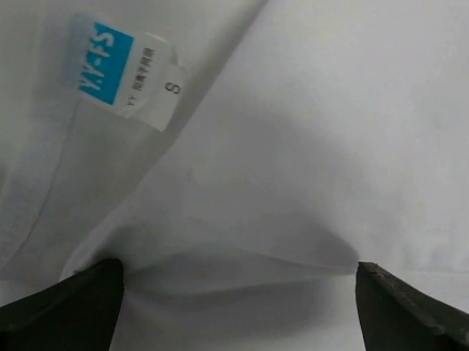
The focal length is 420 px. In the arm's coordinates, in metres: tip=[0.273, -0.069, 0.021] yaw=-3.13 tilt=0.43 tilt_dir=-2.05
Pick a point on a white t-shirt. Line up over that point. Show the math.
White t-shirt: pixel (399, 118)
Where the gripper would land: (232, 254)
Error right in the picture ≈ 0.059 m
Error up in the picture ≈ 0.048 m
Picture right, in the arm's axes = (cos(yaw), sin(yaw)) = (cos(-3.13), sin(-3.13)) = (-1.000, -0.012)
Picture up, in the arm's axes = (-sin(yaw), cos(yaw)) = (0.012, -1.000)
Move = error right × picture right + error up × picture up = 0.059 × (-1.000, -0.012) + 0.048 × (0.012, -1.000) = (-0.058, -0.049) m
Goal = tip + move = (0.273, -0.069) + (-0.058, -0.049) = (0.215, -0.118) m
Length of the move = √((-0.058)² + (-0.049)²) = 0.076 m
Lined up to begin with (within 0.02 m)? 0.076 ≥ 0.02, so no
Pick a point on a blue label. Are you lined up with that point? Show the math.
Blue label: pixel (108, 48)
Where the gripper would land: (232, 254)
Error right in the picture ≈ -0.033 m
Error up in the picture ≈ 0.072 m
Picture right, in the arm's axes = (cos(yaw), sin(yaw)) = (cos(-3.13), sin(-3.13)) = (-1.000, -0.012)
Picture up, in the arm's axes = (-sin(yaw), cos(yaw)) = (0.012, -1.000)
Move = error right × picture right + error up × picture up = -0.033 × (-1.000, -0.012) + 0.072 × (0.012, -1.000) = (0.034, -0.072) m
Goal = tip + move = (0.273, -0.069) + (0.034, -0.072) = (0.307, -0.141) m
Length of the move = √(0.034² + (-0.072)²) = 0.080 m
Lined up (within 0.02 m)? 0.080 ≥ 0.02, so no
